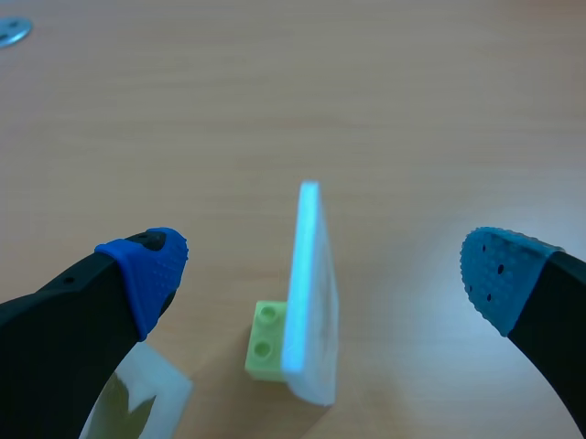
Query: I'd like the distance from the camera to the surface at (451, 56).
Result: about 30.7cm
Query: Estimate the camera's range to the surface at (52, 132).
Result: about 29.7cm
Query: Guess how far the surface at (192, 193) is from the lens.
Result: about 24.1cm
